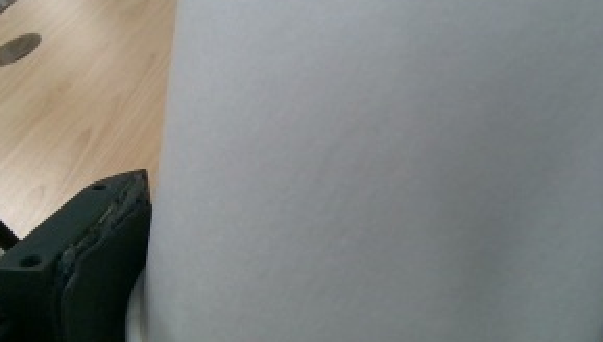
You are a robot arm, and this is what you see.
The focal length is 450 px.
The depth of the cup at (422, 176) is 5 centimeters.
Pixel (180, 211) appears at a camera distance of 6 centimeters.
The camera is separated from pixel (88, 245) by 7 centimeters.
